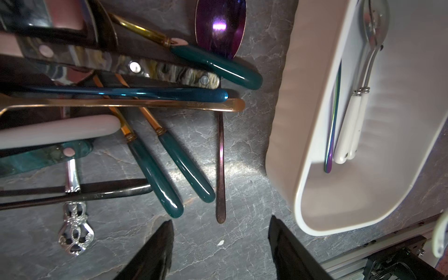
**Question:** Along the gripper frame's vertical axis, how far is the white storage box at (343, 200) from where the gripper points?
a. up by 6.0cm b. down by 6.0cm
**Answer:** b. down by 6.0cm

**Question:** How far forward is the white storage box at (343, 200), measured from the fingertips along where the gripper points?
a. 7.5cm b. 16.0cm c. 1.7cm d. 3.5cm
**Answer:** a. 7.5cm

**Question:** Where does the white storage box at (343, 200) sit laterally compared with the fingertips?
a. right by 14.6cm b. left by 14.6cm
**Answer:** a. right by 14.6cm

